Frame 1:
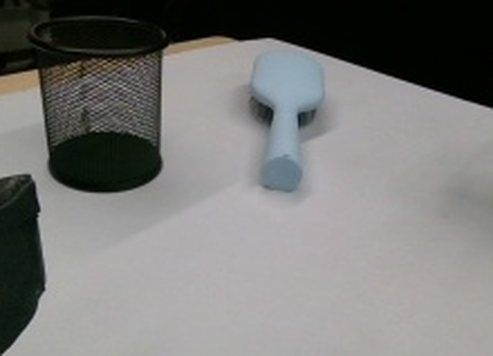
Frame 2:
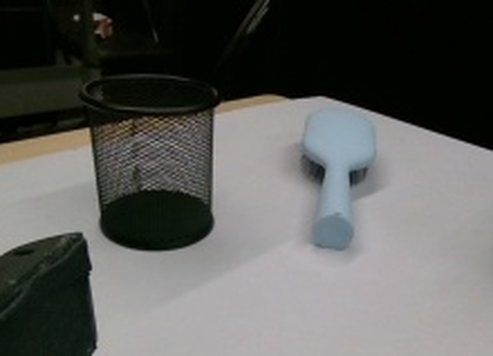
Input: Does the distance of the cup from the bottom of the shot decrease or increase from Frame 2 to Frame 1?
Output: increase
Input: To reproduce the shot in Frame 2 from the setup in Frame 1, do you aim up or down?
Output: up
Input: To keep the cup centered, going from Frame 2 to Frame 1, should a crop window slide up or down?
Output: up
